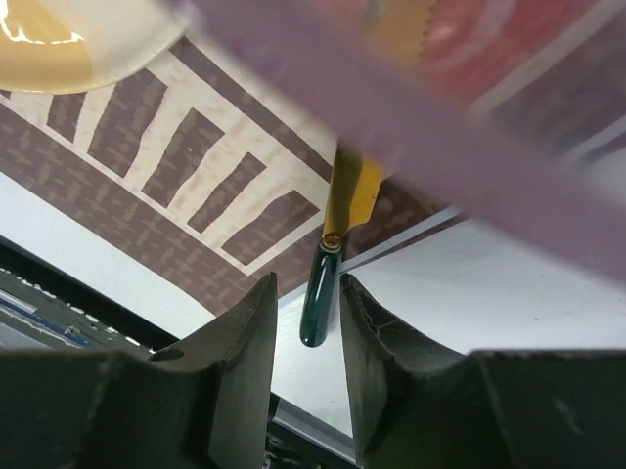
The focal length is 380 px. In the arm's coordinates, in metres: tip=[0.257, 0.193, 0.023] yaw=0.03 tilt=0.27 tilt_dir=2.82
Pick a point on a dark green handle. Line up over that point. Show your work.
Dark green handle: at (318, 299)
Going straight down, the gripper lands at: (311, 268)
Offset right in the picture ≈ 0.003 m
Offset up in the picture ≈ -0.018 m
Picture right, in the arm's axes = (cos(yaw), sin(yaw)) = (cos(0.03), sin(0.03)) = (1.000, 0.030)
Picture up, in the arm's axes = (-sin(yaw), cos(yaw)) = (-0.030, 1.000)
Move = offset right × picture right + offset up × picture up = 0.003 × (1.000, 0.030) + (-0.018) × (-0.030, 1.000) = (0.004, -0.018) m
Goal = tip + move = (0.257, 0.193) + (0.004, -0.018) = (0.261, 0.175) m
Distance to move = √(0.004² + (-0.018)²) = 0.018 m
Lined up before moving (within 0.02 m)? 0.018 < 0.02, so yes
